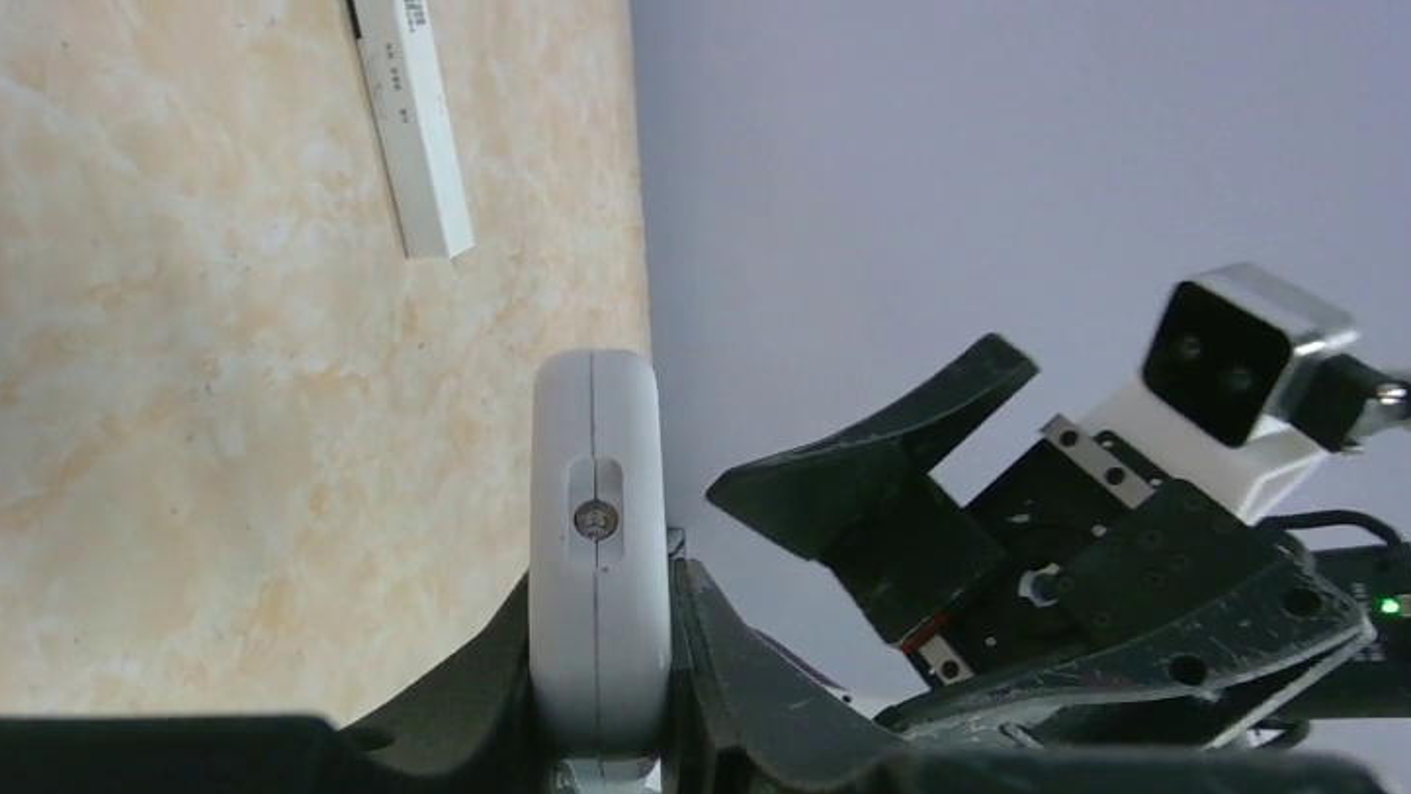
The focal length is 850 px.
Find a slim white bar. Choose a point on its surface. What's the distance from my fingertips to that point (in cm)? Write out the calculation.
Where the fingertips would meet: at (619, 577), depth: about 14.9 cm
Slim white bar: at (413, 126), depth: about 38.8 cm
Forward = object depth - fingertip depth = 38.8 - 14.9 = 23.9 cm
Right of the fingertips: about -9.5 cm
Down from the fingertips: about -17.7 cm
Total distance = sqrt(forward^2 + right^2 + down^2) = sqrt(23.9^2 + (-9.5)^2 + (-17.7)^2) = 31.2 cm
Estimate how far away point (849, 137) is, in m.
0.784
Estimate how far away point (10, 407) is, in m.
0.232
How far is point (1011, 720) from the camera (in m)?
0.205
